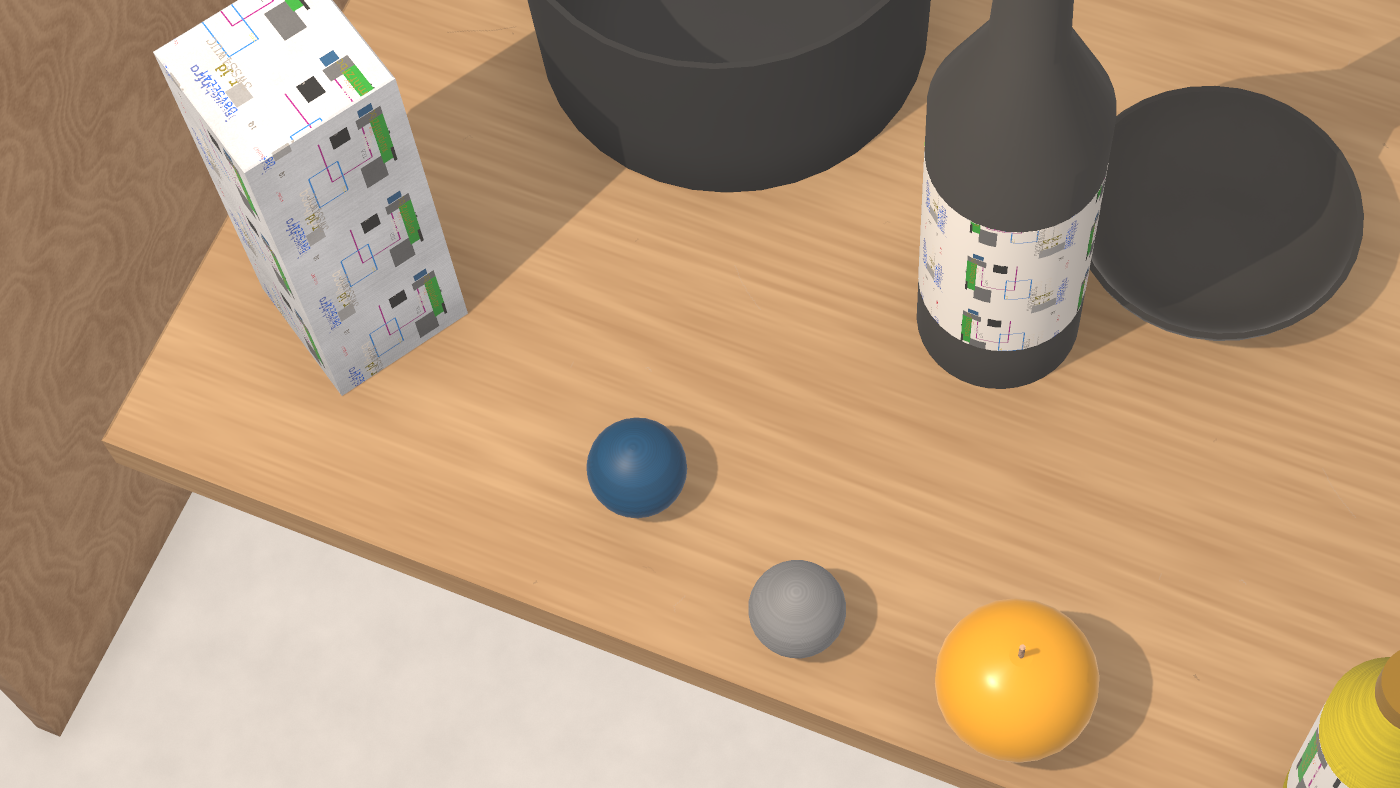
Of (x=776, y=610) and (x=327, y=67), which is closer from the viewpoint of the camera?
(x=327, y=67)

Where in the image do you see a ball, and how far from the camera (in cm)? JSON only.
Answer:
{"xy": [636, 467], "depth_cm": 110.5}

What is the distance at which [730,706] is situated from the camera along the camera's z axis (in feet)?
6.188

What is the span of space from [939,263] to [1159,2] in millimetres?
246

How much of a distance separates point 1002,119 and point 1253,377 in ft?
0.817

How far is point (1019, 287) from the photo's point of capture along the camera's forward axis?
106.8 centimetres

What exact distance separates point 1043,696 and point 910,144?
12.18 inches

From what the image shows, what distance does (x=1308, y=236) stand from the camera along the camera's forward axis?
1173 mm

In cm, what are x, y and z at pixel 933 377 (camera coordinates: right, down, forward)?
(10.8, -0.8, 116.4)

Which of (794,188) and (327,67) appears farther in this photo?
(794,188)

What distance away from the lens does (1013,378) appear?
1.150 meters

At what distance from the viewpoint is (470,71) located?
1.249 m

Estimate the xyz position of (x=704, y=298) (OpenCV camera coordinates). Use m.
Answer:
(0.002, -0.045, 1.188)

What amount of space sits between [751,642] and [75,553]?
2.800 feet

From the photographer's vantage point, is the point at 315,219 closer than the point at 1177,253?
Yes

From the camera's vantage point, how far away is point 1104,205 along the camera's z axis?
1182 mm

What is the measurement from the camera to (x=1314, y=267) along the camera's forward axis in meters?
1.162

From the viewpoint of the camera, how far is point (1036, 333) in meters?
1.112
